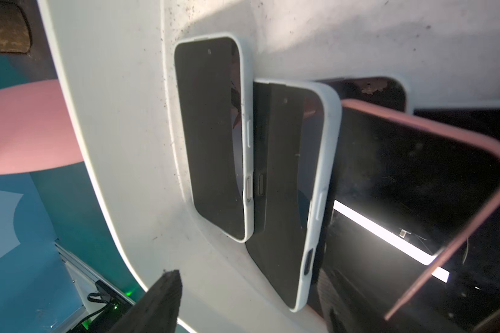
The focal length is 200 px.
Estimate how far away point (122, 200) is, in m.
0.157
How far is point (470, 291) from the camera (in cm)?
10.3
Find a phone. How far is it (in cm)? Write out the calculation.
Pixel: (210, 58)
Endpoints: (209, 35), (232, 238)
Size in pixels = √((232 − 209)² + (238 − 35)²) = 204 px
True size ≈ 13.9 cm
Distance = focal length × true size ÷ size in pixels = 200 × 13.9 ÷ 204 = 13.6 cm
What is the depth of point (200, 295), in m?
0.169
